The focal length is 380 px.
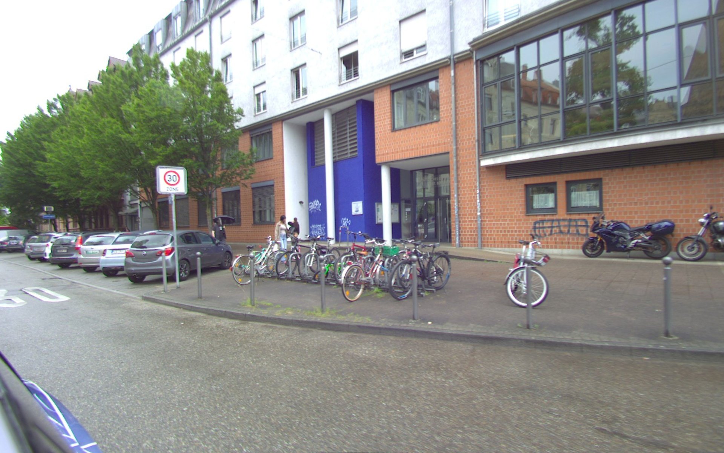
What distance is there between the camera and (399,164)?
17.7 meters

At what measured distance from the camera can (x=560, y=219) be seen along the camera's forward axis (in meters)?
12.1

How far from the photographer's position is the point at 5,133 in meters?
33.2

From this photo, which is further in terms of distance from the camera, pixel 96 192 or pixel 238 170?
pixel 96 192

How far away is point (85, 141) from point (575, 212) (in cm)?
2811

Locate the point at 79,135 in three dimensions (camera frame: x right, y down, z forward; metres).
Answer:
(-19.88, -6.24, 27.00)

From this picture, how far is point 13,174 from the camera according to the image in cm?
3233

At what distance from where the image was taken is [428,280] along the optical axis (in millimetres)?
7531

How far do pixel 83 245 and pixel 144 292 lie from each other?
8041 millimetres

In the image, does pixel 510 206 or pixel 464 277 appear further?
pixel 510 206

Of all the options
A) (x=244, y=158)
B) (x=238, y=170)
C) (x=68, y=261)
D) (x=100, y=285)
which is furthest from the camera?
(x=238, y=170)

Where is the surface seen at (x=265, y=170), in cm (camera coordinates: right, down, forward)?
(-540, -314, 2243)

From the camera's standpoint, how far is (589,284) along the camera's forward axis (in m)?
7.12

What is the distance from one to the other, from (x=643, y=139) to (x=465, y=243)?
6.19m

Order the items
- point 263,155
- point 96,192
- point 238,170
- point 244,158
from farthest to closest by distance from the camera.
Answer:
point 96,192, point 263,155, point 238,170, point 244,158

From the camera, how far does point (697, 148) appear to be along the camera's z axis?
9.92 m

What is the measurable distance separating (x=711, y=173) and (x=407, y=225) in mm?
12150

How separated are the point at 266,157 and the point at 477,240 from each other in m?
13.9

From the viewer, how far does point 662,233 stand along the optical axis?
32.2ft

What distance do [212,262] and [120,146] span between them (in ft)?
51.7

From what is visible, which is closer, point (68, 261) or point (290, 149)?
point (68, 261)

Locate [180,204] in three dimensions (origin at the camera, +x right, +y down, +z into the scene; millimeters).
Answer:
(-14174, -1649, 30236)

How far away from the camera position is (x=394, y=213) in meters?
19.2
